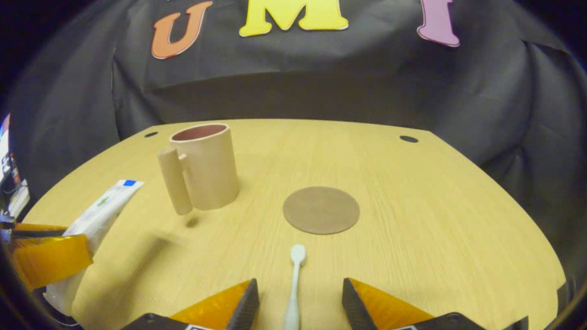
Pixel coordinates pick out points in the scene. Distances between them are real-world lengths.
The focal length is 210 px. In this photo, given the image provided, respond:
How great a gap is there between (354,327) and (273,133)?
1.702ft

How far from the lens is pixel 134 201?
262 mm

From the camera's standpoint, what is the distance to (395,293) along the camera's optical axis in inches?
4.85

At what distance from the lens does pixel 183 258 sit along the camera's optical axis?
0.164 m

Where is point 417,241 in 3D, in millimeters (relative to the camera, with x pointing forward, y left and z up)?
(177, -130, -87)

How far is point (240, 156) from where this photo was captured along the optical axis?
1.344 feet

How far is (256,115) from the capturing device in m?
0.722

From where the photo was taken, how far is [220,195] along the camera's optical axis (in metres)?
0.237

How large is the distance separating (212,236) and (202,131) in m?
0.149

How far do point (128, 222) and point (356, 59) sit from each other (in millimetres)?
698

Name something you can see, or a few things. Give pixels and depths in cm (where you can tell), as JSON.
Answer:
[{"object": "toothbrush", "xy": [289, 329], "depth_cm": 9.6}, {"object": "toothpaste", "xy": [102, 212]}, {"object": "cup", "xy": [203, 166], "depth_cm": 21.0}, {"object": "coaster", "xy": [321, 209], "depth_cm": 23.8}]

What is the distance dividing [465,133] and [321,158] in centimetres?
56.0

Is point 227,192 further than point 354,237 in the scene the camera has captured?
Yes

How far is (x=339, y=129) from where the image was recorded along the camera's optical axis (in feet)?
1.903

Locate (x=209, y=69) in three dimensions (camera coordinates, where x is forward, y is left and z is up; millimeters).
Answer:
(660, 314, 413)

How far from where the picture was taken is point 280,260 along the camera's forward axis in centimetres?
16.7

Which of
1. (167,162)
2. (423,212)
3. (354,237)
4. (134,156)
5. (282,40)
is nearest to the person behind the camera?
(167,162)

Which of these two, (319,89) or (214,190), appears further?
(319,89)
